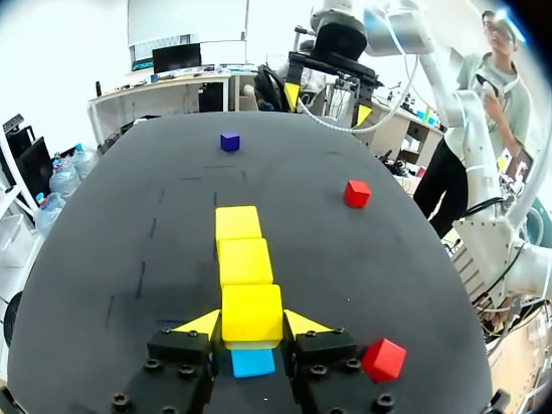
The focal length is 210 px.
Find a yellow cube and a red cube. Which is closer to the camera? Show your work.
Yellow cube: at (252, 307), depth ≈ 10.2 cm
Red cube: at (357, 190), depth ≈ 28.8 cm
Comparison: 10.2 < 28.8
Closer: yellow cube
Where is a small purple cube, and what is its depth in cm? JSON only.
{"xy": [229, 140], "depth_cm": 38.9}
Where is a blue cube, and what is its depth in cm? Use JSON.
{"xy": [254, 363], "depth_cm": 13.4}
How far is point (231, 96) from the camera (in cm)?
216.0
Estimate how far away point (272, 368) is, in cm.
13.3
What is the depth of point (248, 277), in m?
0.12
